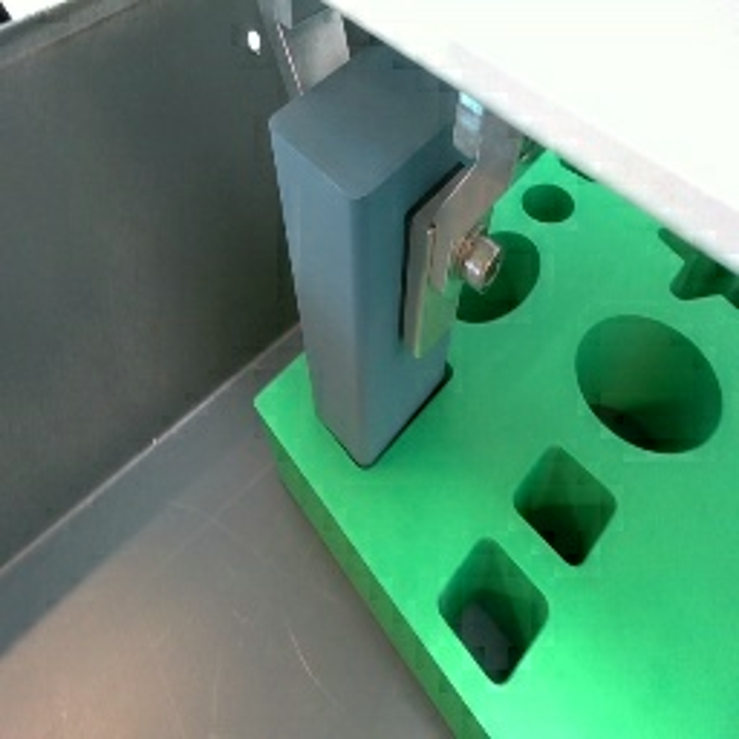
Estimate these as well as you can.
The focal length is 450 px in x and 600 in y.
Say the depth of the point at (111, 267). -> 21.3 centimeters
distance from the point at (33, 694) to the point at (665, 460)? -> 26.4 centimeters
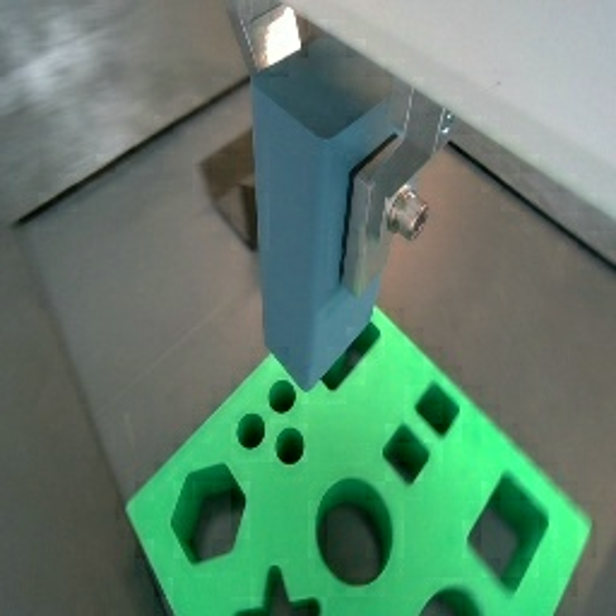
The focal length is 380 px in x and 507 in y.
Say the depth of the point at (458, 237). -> 43.8 centimeters
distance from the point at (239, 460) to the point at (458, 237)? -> 31.5 centimeters
